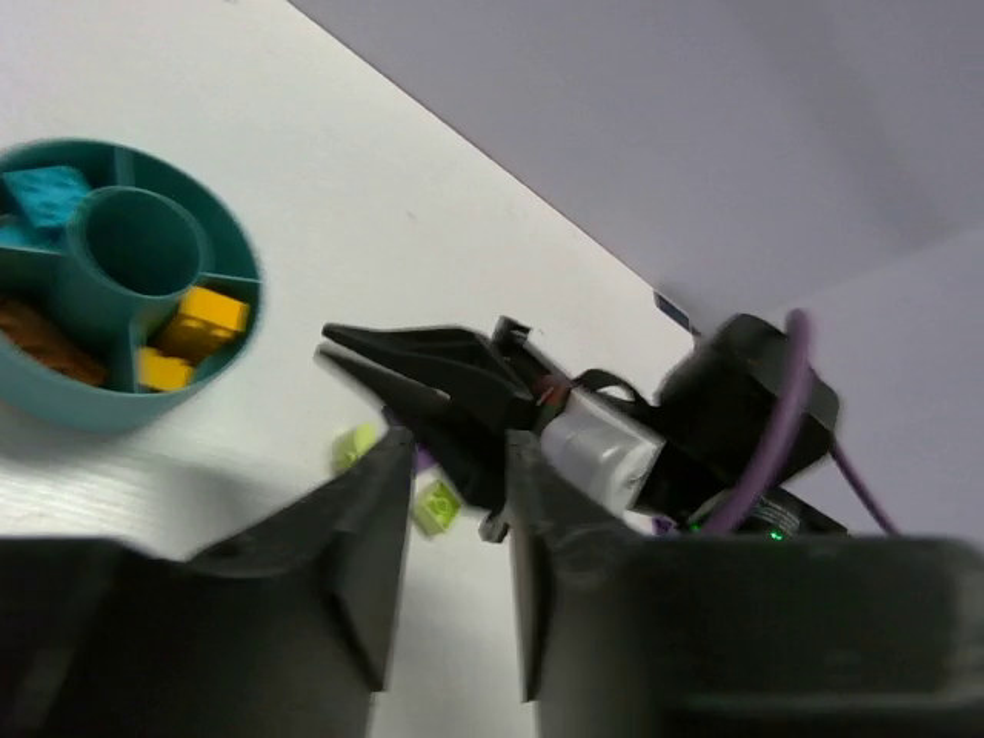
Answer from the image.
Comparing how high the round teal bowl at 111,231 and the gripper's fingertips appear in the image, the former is higher.
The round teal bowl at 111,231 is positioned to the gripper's left.
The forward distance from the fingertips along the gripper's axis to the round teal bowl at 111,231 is 18.3 cm.
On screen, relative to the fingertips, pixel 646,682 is lower.
